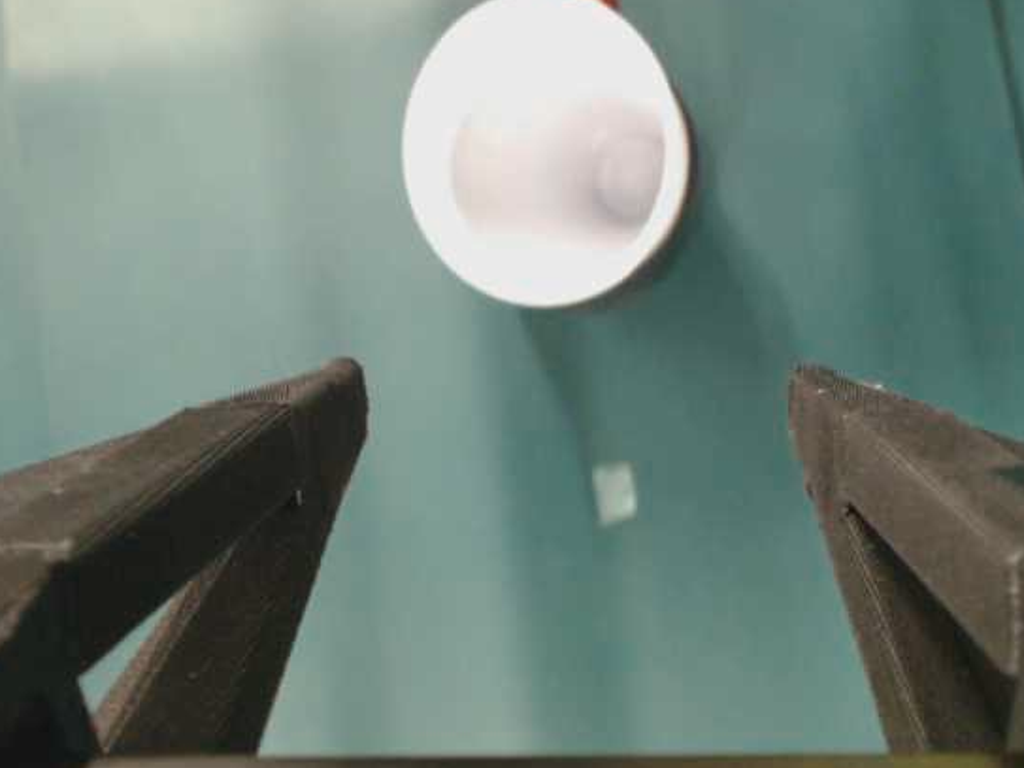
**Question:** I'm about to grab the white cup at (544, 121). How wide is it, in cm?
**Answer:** 7.7 centimeters or so.

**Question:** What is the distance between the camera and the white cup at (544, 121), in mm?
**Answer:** 354 millimeters from the camera.

